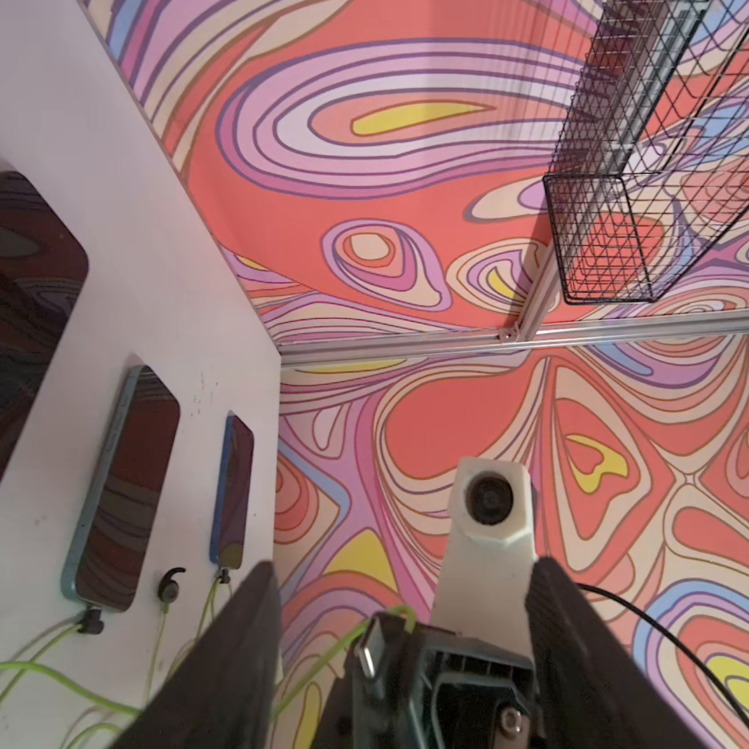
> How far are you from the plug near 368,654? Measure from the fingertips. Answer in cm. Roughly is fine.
3 centimetres
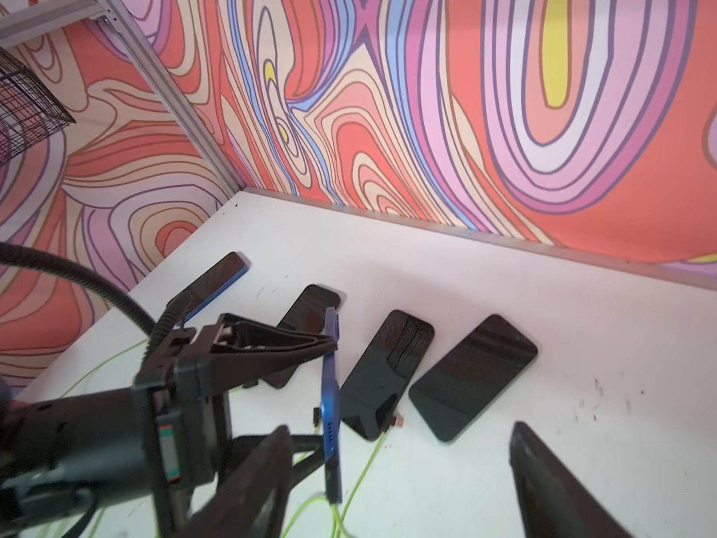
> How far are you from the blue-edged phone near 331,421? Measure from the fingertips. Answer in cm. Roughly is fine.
8 centimetres
